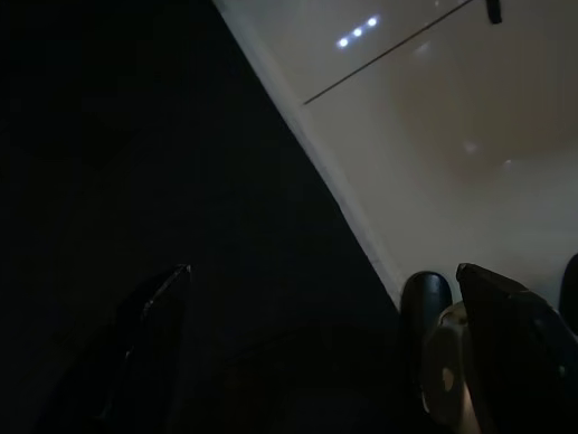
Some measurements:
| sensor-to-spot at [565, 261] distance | 60 centimetres |
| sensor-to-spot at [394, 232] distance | 67 centimetres |
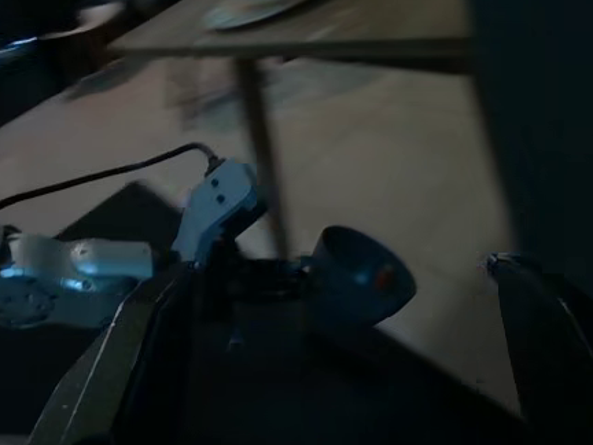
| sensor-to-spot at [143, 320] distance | 9 centimetres |
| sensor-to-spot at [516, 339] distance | 10 centimetres |
